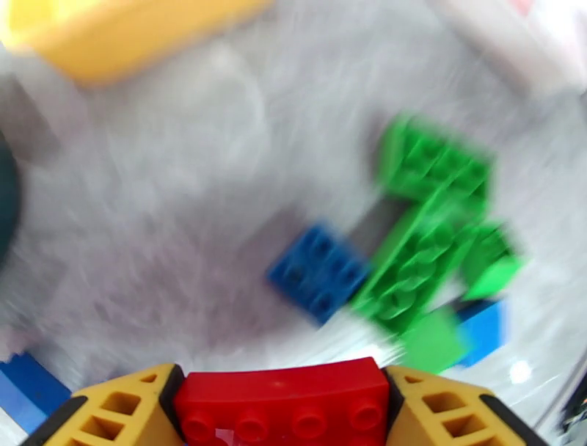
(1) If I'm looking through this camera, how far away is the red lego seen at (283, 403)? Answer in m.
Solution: roughly 0.073 m
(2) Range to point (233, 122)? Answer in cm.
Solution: roughly 13.8 cm
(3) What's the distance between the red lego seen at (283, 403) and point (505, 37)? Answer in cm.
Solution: roughly 24.6 cm
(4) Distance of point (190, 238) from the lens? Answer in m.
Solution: roughly 0.134 m
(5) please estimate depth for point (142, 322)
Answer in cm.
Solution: roughly 12.9 cm
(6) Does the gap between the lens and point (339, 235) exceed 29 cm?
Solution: no
